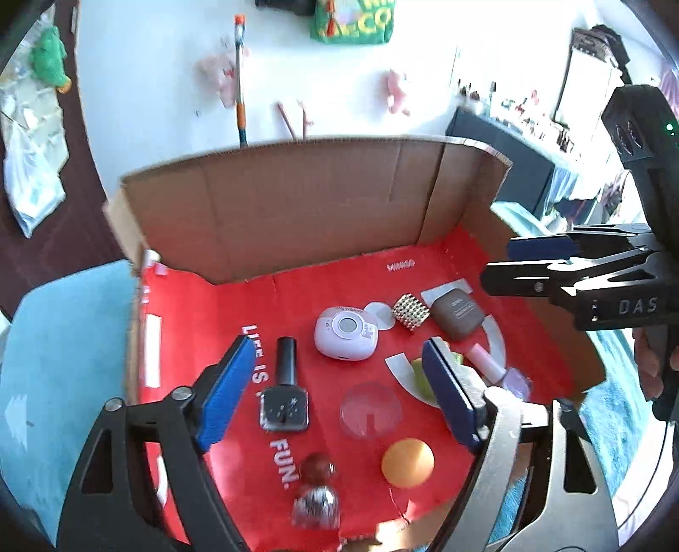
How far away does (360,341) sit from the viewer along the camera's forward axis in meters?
0.196

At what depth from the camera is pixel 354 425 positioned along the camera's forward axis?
17.0cm

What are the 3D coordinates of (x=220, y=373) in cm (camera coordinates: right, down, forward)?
(-4.2, 3.7, 8.3)

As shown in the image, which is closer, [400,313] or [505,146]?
[400,313]

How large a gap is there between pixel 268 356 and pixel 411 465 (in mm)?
141

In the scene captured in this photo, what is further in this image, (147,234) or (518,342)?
(518,342)

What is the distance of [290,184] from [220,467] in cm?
22.0

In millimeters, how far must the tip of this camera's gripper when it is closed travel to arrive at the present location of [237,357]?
53

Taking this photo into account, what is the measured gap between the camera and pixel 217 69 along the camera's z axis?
2.128 feet

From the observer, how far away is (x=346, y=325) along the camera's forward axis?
20.4cm

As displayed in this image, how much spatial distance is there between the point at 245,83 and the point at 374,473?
1.084m

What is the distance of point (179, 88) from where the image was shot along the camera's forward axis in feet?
2.252

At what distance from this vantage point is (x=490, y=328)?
24.0cm

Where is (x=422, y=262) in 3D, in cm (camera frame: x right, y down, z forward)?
(10.1, -1.0, 29.6)

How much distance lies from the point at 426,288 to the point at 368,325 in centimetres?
9.9

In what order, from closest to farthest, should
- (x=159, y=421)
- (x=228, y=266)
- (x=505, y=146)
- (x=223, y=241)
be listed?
1. (x=159, y=421)
2. (x=223, y=241)
3. (x=228, y=266)
4. (x=505, y=146)

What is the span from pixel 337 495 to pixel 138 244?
0.773ft

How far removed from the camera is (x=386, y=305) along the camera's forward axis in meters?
0.252

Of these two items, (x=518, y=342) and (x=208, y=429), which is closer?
(x=208, y=429)

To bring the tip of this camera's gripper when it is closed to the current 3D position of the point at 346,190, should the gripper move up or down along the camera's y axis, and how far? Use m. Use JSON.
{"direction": "up", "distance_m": 0.105}

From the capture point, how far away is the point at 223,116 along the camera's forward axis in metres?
0.854

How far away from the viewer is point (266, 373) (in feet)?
0.640

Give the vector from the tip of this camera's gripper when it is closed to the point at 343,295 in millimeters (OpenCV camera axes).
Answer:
(7, -11, 124)

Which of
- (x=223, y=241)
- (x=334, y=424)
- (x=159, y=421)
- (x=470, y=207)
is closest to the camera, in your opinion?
(x=159, y=421)

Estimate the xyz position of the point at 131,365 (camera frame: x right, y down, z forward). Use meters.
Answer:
(-0.131, 0.060, 0.121)

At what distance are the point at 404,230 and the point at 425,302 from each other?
83 millimetres

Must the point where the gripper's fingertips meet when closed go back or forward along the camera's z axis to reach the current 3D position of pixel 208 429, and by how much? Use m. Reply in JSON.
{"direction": "back", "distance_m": 0.068}
